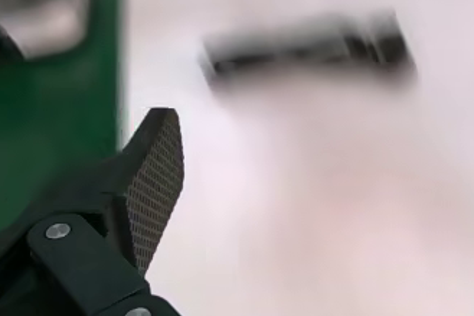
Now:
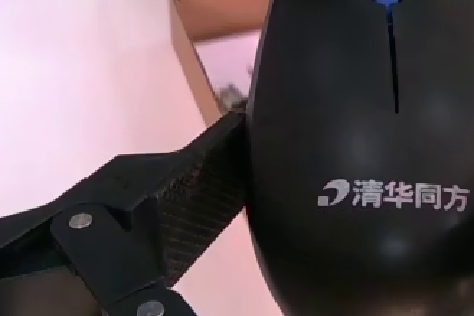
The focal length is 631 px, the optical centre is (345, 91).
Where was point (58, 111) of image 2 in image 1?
[461, 140]
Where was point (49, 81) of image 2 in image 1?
[449, 121]
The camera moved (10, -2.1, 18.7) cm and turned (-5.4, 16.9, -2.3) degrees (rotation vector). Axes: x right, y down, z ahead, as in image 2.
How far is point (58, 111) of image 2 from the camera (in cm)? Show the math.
Match in image 1: (461, 140)
Lens distortion: small
With the camera's turn undone = (461, 140) rotated by (5.4, -16.9, 2.3) degrees = (272, 81)
Parallax in x = 272 - 58 = 214 px
Pixels from centre = 272 - 345 = -73 px
Depth = (focal length * move right - pixels from centre * move ahead) / parallax = (631 * 10 - (-73) * 18.7) / 214 = (6310 - (-1365.1)) / 214 = 7675.1 / 214 = 35.9 cm
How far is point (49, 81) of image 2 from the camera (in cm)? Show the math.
Match in image 1: (449, 121)
Lens distortion: small
With the camera's turn undone = (449, 121) rotated by (5.4, -16.9, 2.3) degrees = (261, 61)
Parallax in x = 261 - 49 = 212 px
Pixels from centre = 261 - 345 = -84 px
Depth = (focal length * move right - pixels from centre * move ahead) / parallax = (631 * 10 - (-84) * 18.7) / 212 = (6310 - (-1570.8)) / 212 = 7880.8 / 212 = 37.2 cm
